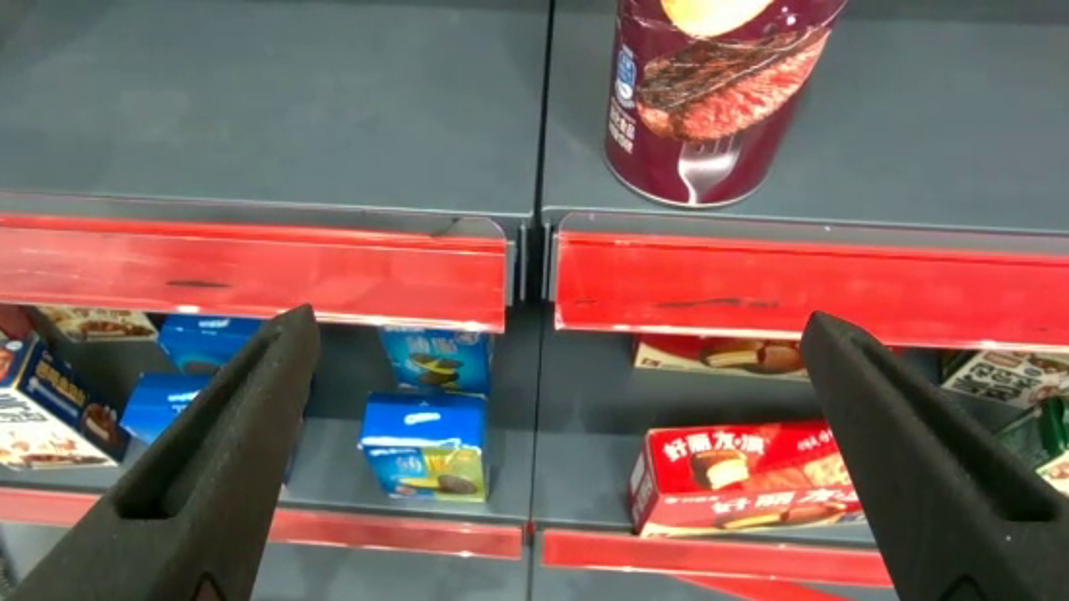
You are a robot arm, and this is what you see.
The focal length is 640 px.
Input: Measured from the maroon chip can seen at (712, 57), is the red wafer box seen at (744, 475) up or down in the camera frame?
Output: down
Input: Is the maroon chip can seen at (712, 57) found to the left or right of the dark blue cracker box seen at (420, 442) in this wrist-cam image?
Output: right
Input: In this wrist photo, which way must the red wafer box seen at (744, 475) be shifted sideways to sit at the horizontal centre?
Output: left
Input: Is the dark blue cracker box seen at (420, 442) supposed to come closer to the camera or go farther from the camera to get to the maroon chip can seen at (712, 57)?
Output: closer
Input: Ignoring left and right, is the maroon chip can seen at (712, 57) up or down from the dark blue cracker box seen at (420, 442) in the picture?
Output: up
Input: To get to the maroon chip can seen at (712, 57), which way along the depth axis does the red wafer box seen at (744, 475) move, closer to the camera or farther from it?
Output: closer
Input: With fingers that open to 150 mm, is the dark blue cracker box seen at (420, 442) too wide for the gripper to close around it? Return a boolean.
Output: false
